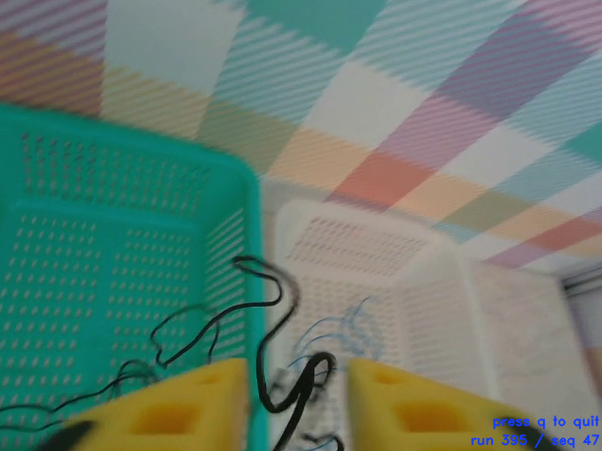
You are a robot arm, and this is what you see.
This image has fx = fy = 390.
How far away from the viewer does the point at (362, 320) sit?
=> about 50.4 centimeters
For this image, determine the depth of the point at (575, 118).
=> about 37.9 centimeters
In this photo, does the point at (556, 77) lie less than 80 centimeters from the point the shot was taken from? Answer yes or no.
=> yes
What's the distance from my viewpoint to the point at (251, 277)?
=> about 35.3 centimeters
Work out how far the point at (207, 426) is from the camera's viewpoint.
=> about 6.1 centimeters
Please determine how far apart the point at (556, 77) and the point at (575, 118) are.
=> about 7.0 centimeters
